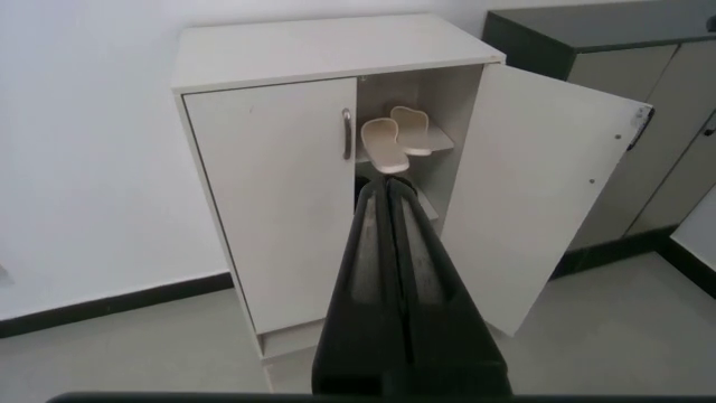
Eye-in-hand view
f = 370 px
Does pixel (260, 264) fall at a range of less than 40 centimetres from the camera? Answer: no
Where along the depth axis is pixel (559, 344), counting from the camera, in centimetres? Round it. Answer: 105
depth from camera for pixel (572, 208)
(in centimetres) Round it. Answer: 61
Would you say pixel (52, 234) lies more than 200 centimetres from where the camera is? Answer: no
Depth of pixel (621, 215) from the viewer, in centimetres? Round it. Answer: 108
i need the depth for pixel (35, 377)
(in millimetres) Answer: 909
